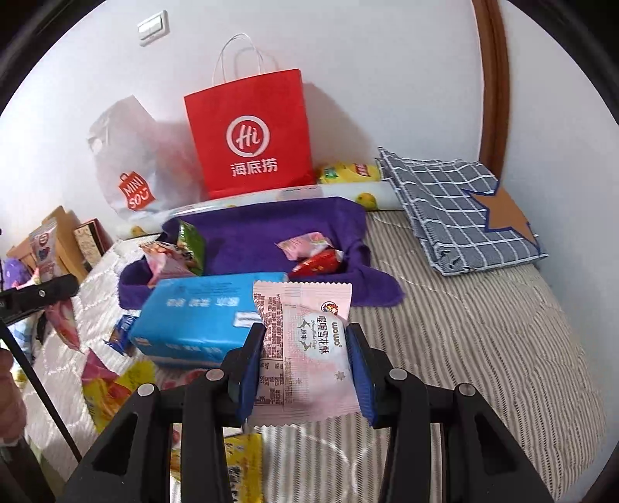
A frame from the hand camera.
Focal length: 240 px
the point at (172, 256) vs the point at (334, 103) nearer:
The point at (172, 256)
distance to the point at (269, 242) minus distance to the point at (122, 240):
-9.9 centimeters
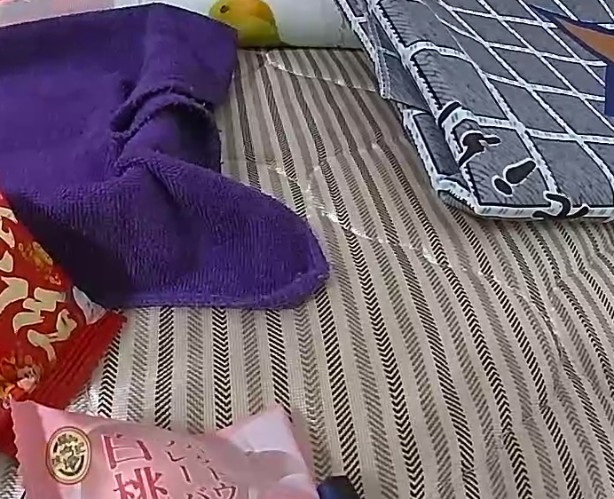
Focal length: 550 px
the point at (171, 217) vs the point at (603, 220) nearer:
The point at (171, 217)
